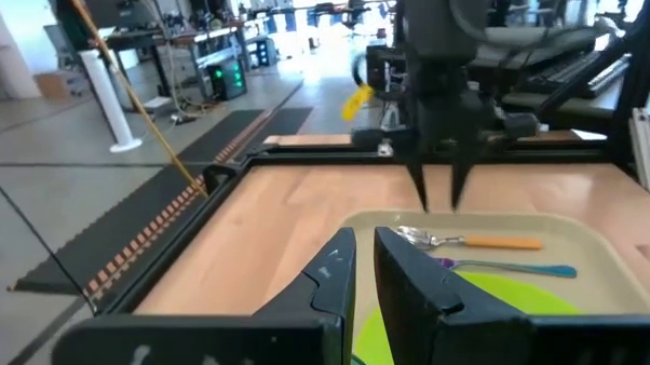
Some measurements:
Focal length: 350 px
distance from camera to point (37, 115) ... 495 cm
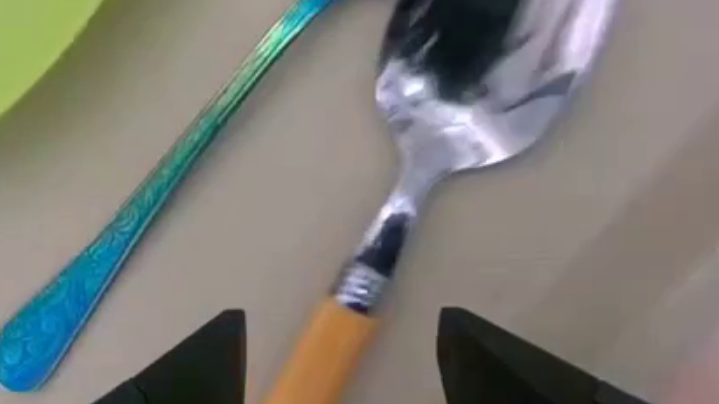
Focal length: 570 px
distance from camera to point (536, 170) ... 14 cm
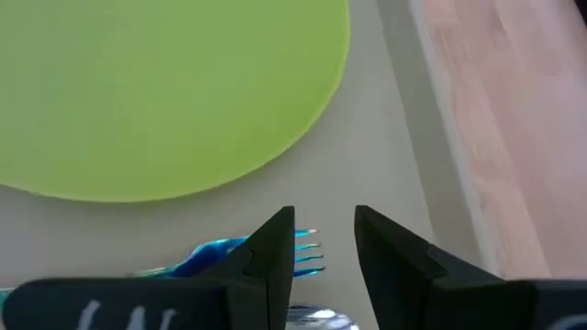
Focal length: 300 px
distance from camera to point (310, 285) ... 16 cm
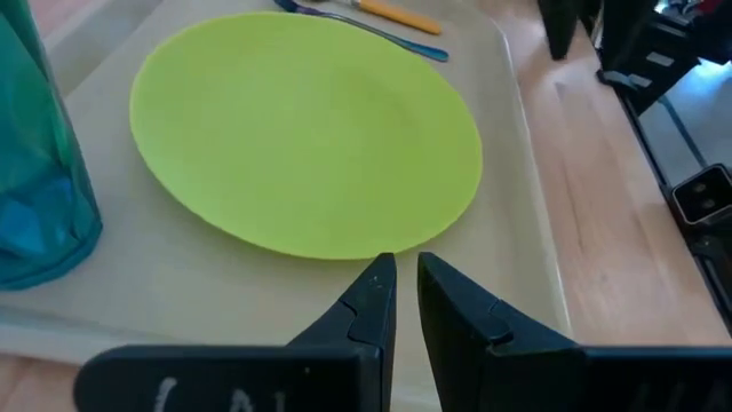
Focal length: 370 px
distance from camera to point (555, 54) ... 29 cm
